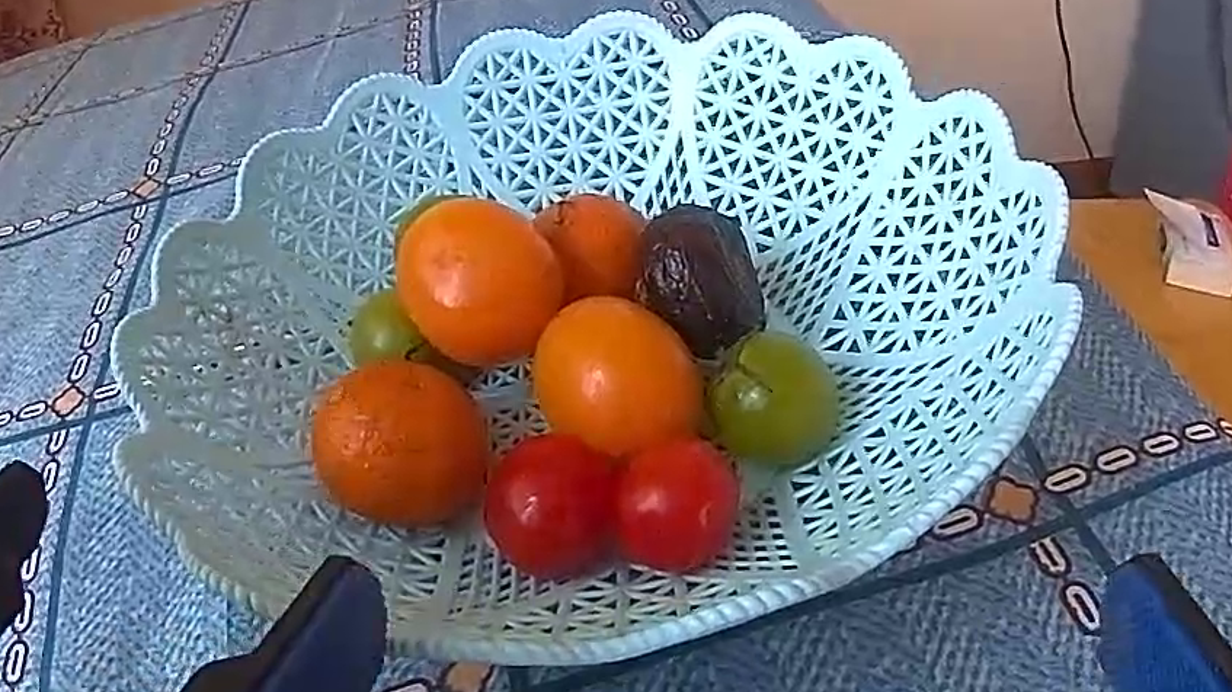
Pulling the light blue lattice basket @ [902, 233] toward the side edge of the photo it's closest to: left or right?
right
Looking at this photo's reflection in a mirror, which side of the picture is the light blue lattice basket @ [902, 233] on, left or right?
left
